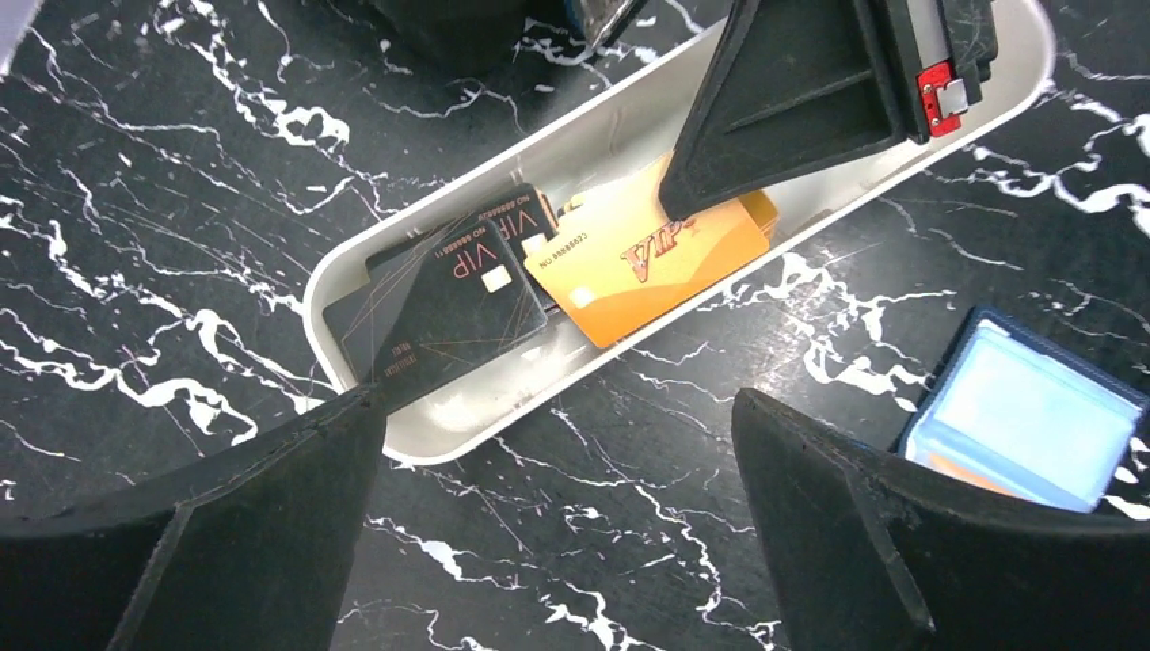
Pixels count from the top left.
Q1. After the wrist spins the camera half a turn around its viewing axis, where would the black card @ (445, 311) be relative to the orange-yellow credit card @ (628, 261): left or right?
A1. right

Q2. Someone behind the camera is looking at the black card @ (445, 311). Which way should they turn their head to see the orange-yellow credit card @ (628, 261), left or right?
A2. right

